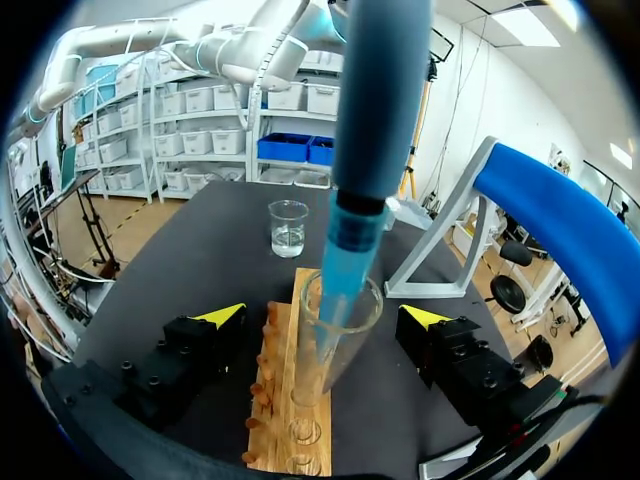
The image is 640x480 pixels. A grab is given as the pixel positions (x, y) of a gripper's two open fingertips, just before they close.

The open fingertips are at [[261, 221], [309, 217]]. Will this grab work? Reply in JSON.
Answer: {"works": true}

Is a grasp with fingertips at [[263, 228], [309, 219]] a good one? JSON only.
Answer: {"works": true}

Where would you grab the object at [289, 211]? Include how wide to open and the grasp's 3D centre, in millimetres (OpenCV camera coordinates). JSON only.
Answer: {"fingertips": [[262, 223], [312, 225]], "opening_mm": 86, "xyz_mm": [-63, -16, 354]}

